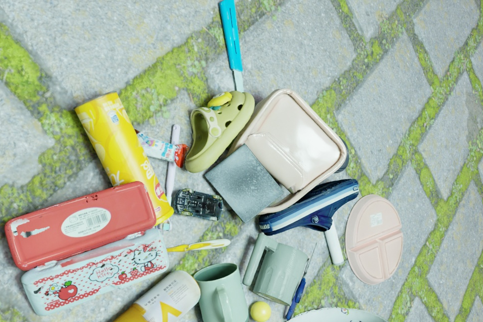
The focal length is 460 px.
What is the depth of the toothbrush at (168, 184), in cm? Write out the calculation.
Edges: (174, 124), (164, 230)
True span across the line of sight ≈ 18.5 cm
Span in pixels = sqrt((174 - 164)^2 + (230 - 124)^2) = 106 px
Distance = focal length * true span / span in pixels = 460 * 18.5 / 106 = 80.3 cm
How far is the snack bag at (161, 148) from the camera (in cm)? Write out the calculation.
Edges: (135, 130), (189, 148)
True span across the line of sight ≈ 9.6 cm
Span in pixels = sqrt((189 - 135)^2 + (148 - 130)^2) = 57 px
Distance = focal length * true span / span in pixels = 460 * 9.6 / 57 = 77.5 cm
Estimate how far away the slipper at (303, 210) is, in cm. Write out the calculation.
Edges: (264, 234), (358, 184)
True span across the line of sight ≈ 22.0 cm
Span in pixels = sqrt((358 - 264)^2 + (234 - 184)^2) = 106 px
Distance = focal length * true span / span in pixels = 460 * 22.0 / 106 = 95.5 cm
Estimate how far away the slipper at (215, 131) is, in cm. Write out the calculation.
Edges: (247, 92), (185, 169)
True span across the line of sight ≈ 17.6 cm
Span in pixels = sqrt((247 - 185)^2 + (169 - 92)^2) = 99 px
Distance = focal length * true span / span in pixels = 460 * 17.6 / 99 = 81.8 cm
